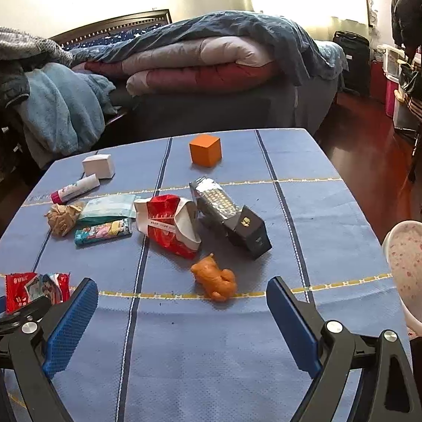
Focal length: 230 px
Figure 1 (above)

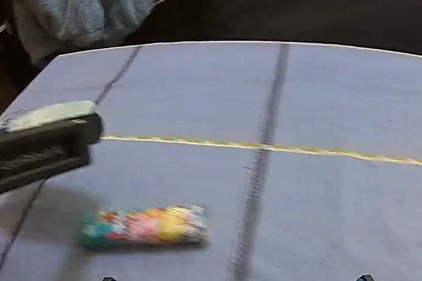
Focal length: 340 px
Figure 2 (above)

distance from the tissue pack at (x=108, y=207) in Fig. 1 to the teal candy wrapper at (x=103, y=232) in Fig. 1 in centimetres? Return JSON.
{"value_cm": 4.0}
